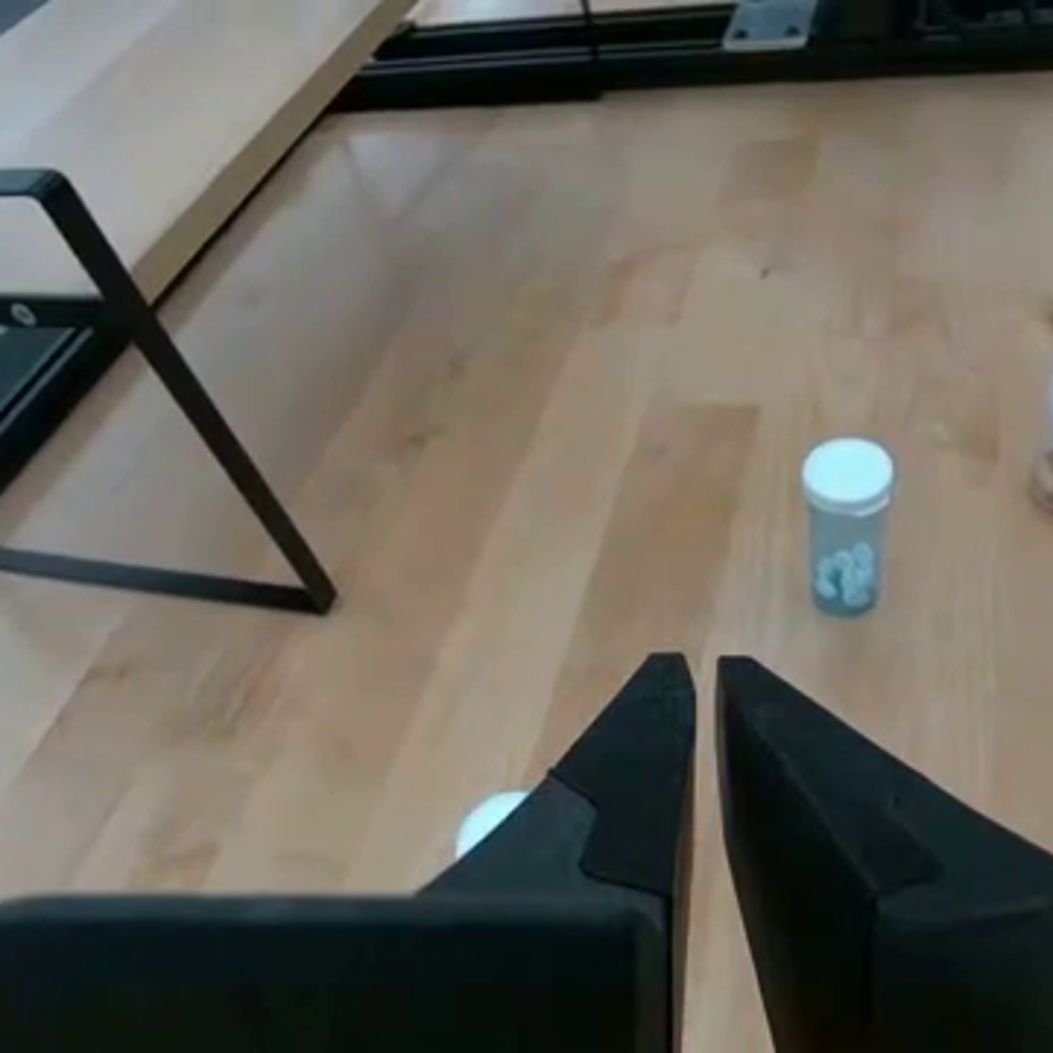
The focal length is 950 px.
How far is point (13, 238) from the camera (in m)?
0.286
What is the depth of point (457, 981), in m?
0.035
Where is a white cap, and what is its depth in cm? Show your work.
Location: (849, 463)
Endpoints: (802, 476), (893, 476)
Apparent size = 893 - 802 = 91 px
True size ~ 2.6 cm
Depth = focal length * true size / apparent size = 950 * 2.6 / 91 = 27.1 cm
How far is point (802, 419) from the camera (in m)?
0.384
